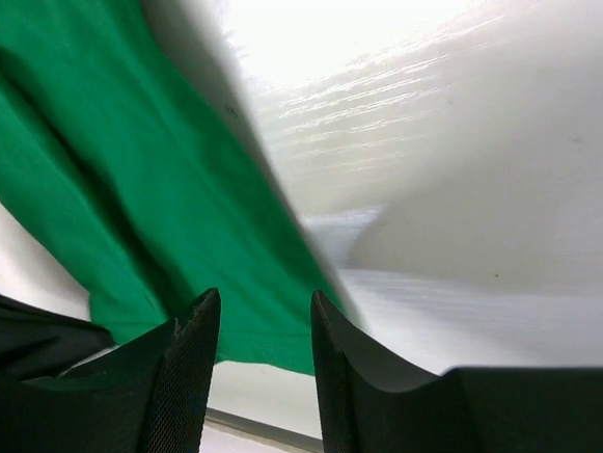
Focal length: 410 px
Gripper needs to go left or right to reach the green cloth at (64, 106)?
left
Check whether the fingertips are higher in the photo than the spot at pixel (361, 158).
no
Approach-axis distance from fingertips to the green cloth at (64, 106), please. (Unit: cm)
8
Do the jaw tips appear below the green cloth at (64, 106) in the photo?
yes
